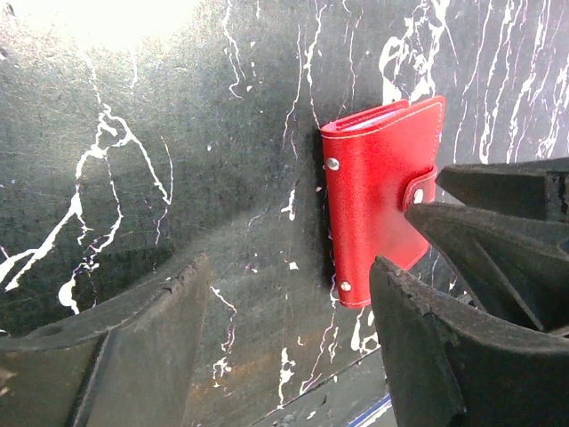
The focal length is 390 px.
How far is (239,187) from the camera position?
168 mm

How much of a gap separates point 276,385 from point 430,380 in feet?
0.53

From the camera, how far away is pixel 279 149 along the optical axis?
0.18 metres

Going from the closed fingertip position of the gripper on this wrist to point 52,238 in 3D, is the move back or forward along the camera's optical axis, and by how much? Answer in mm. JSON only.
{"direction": "back", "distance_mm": 22}

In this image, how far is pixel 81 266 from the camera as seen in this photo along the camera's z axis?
13.5 cm

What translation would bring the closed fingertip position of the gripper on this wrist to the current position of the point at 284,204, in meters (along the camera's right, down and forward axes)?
(-0.001, -0.024, 0.039)

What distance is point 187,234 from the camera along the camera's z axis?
159 millimetres

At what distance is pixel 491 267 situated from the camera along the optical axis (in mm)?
170

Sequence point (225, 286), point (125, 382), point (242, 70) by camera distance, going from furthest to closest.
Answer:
point (225, 286), point (242, 70), point (125, 382)

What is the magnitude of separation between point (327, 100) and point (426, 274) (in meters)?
0.19

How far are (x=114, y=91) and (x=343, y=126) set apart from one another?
0.341 feet

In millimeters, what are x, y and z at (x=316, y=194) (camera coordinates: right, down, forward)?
(17, -10, 200)

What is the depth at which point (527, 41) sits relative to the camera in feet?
0.99

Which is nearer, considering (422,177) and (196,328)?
(196,328)

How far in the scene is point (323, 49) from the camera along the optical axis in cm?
17.5

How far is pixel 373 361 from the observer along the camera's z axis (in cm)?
30.1

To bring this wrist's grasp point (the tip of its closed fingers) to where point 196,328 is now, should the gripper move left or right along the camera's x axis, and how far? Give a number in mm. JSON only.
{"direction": "left", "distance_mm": 32}

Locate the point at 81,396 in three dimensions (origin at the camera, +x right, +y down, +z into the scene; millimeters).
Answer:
(-33, 30, 62)

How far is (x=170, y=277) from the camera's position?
11.7 centimetres

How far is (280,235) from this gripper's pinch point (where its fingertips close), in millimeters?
44

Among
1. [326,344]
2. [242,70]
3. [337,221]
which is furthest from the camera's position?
[326,344]

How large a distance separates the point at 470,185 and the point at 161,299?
0.560 feet

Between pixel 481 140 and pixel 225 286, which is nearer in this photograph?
pixel 225 286

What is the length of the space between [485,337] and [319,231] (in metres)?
0.14

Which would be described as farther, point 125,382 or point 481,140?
point 481,140

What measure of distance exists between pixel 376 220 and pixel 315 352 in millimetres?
98

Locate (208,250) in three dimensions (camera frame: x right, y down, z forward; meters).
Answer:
(-0.033, 0.016, 0.167)
